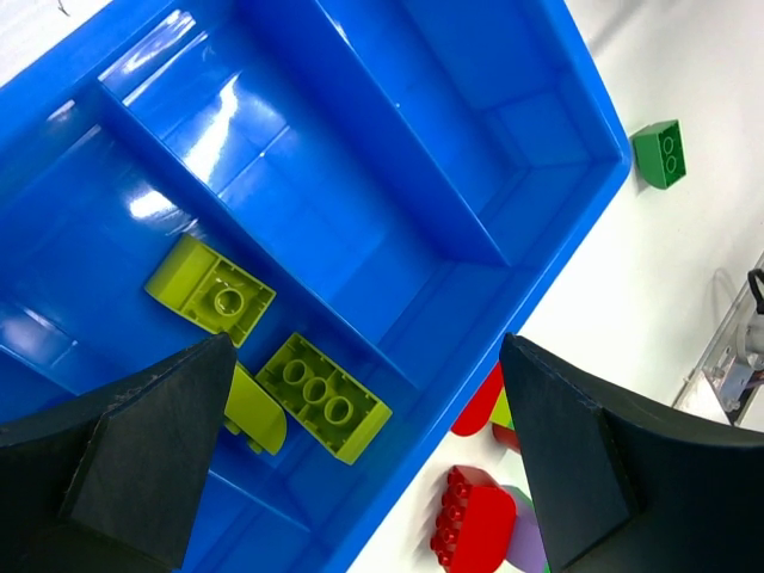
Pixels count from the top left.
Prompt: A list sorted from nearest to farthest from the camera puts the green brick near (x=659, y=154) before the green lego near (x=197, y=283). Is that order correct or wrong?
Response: wrong

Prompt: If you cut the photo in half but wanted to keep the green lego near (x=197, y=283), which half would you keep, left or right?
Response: left

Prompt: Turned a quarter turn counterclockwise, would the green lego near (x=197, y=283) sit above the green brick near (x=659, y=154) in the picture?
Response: no

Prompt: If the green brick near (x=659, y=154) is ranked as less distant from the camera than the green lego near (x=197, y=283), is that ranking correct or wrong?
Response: wrong

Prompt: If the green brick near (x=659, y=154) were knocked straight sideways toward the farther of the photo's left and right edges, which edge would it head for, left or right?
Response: left

